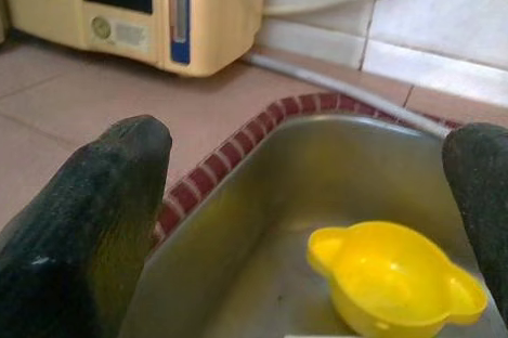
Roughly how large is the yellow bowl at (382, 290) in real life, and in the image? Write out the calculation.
Real span ≈ 10.1 cm
Edges: (351, 327), (427, 239)
Apparent span = √((427 − 351)² + (327 − 239)²) = 116 px
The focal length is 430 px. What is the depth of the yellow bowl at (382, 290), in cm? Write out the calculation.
Depth = focal length × real span / apparent span = 430 × 10.1 / 116 = 37.4 cm
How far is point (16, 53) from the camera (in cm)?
41.0
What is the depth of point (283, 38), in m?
0.484
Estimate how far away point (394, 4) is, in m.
0.426
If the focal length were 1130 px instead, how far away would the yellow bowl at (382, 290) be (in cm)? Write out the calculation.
Depth = focal length × real span / apparent span = 1130 × 10.1 / 116 = 98.4 cm
